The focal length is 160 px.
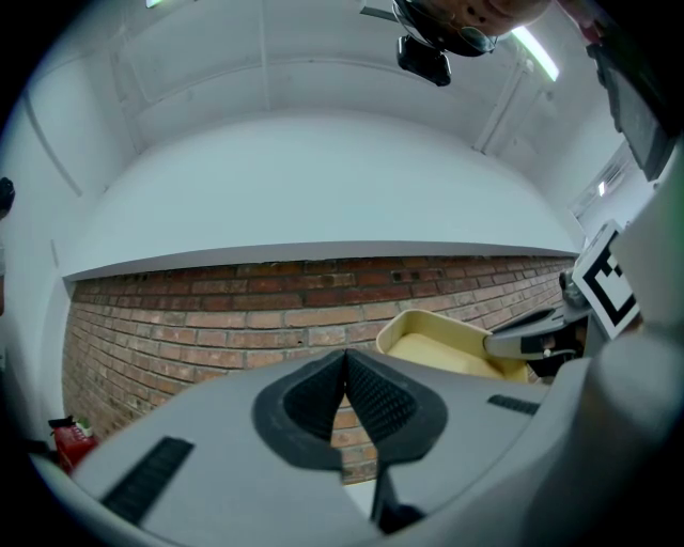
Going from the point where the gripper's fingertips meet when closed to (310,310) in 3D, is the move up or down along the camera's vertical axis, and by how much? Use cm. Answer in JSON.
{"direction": "down", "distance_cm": 6.1}

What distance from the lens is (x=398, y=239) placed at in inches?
17.29

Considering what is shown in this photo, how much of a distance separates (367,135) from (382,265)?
2.646 feet

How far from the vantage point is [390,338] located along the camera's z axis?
197 millimetres

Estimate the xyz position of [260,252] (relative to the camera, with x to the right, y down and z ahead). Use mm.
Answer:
(-229, -55, 421)

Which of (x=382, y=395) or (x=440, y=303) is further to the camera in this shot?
(x=440, y=303)

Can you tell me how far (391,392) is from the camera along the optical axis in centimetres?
6.4

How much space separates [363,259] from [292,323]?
31.9cm

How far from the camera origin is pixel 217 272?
1.601ft

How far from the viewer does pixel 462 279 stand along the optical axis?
57.2 centimetres

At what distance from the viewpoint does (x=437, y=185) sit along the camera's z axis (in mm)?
607

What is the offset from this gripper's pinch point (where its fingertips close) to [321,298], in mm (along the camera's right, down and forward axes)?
(-72, 28, 378)

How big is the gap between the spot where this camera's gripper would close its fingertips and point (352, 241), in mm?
346

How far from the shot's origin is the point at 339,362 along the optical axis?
9.7 cm

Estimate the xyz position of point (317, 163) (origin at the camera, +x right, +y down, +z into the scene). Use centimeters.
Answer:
(-9.7, -43.4, 57.1)

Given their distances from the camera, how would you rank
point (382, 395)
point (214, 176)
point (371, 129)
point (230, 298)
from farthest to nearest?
1. point (371, 129)
2. point (214, 176)
3. point (230, 298)
4. point (382, 395)

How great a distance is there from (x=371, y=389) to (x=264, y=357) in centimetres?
42.9

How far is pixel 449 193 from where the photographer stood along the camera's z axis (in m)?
0.591

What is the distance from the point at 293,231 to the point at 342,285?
22.6 cm

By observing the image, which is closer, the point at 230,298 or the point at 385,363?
the point at 385,363

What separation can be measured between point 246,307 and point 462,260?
0.859 meters

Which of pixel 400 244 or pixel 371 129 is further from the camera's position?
pixel 371 129

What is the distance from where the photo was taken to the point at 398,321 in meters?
0.205

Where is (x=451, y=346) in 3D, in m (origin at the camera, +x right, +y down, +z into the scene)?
(0.151, 0.103, 0.186)

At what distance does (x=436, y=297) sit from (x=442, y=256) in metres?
0.196

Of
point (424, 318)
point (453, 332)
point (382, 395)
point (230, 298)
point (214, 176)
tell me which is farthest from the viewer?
point (214, 176)

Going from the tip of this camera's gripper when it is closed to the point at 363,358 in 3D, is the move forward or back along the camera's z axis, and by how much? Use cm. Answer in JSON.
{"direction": "back", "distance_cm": 1.8}
